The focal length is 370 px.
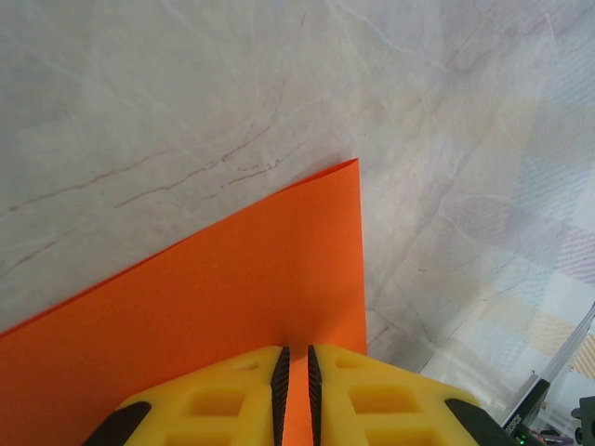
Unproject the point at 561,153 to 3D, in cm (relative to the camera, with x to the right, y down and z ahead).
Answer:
(13.1, -3.4, 17.6)

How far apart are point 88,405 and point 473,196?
5.03 inches

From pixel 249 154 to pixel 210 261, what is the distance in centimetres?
2.1

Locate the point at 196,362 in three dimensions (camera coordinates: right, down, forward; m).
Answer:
(-0.019, 0.028, 0.073)

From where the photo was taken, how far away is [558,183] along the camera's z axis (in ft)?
0.625

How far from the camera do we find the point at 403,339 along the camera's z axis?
5.36 inches

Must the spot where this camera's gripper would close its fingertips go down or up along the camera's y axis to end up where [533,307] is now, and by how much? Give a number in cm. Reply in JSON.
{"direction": "down", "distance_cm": 2.5}

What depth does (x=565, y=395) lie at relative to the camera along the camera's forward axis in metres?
0.641

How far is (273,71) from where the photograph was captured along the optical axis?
0.062 meters

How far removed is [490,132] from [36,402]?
0.136 meters

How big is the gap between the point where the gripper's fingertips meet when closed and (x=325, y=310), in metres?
0.015

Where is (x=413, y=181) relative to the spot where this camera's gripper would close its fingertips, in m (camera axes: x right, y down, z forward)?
(0.033, -0.047, 0.008)

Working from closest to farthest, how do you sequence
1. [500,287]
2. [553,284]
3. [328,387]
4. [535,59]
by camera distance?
[328,387] → [535,59] → [500,287] → [553,284]

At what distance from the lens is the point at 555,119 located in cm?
15.3

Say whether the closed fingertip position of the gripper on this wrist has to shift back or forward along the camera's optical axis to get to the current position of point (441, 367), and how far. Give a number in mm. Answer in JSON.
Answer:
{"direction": "forward", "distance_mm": 85}

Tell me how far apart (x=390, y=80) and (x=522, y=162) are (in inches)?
3.88

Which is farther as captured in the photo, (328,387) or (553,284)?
(553,284)

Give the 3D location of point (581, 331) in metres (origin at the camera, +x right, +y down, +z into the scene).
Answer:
(0.413, 0.153, 0.516)

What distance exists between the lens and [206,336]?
72 millimetres

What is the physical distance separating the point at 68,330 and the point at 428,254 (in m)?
0.106

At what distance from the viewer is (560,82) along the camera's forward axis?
14.3cm

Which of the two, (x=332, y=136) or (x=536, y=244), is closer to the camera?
(x=332, y=136)

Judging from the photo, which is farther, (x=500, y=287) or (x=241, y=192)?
(x=500, y=287)

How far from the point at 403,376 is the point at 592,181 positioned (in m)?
0.250

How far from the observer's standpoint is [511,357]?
0.280 metres

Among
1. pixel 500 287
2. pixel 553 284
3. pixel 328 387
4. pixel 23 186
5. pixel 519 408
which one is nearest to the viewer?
pixel 23 186

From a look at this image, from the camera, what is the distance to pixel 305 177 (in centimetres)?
7.5
